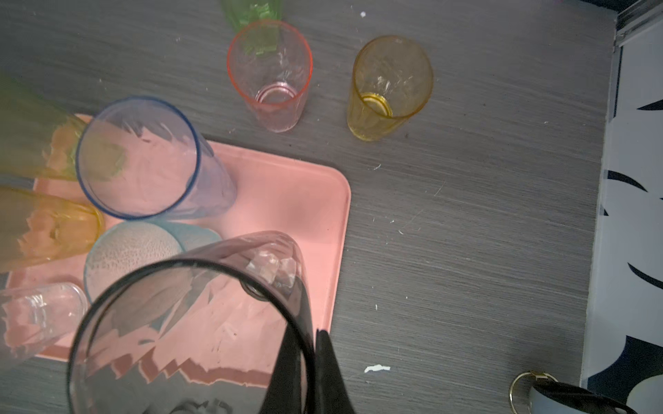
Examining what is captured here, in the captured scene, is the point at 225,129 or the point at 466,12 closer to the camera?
the point at 225,129

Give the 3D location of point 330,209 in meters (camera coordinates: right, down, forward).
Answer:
(0.018, 0.001, 0.308)

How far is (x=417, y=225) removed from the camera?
31.6 centimetres

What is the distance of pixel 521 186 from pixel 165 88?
511 millimetres

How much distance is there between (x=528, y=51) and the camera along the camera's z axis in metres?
0.349

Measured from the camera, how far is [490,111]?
33.7cm

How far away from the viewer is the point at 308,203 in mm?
307

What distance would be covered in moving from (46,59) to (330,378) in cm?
48.7

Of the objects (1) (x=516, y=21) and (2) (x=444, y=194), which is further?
(1) (x=516, y=21)

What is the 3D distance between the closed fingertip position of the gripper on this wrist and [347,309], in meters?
0.224

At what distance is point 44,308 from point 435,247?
0.481m

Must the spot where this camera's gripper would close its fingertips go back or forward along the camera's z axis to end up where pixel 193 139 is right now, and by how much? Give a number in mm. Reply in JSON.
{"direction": "forward", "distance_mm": 79}

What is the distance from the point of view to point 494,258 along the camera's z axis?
320mm

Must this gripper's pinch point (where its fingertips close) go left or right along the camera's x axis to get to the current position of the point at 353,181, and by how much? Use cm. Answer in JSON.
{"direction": "right", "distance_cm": 5.0}

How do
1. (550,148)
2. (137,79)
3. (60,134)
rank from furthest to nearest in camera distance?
1. (550,148)
2. (137,79)
3. (60,134)

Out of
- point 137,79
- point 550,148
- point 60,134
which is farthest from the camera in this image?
point 550,148

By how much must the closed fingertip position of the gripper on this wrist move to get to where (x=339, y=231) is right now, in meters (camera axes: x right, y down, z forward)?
(0.030, -0.022, 0.211)

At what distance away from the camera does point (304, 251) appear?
301mm

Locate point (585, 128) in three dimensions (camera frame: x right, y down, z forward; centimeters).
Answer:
(40.0, -11.3, 34.5)

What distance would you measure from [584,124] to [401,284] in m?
0.358

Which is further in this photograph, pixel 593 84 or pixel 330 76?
pixel 593 84

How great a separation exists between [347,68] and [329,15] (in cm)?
8.0

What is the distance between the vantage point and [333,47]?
330mm

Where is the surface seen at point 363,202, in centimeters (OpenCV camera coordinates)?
(6.2, -0.8, 31.4)

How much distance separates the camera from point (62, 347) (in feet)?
0.893

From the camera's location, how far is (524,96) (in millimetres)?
343

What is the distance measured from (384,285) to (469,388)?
16.7cm
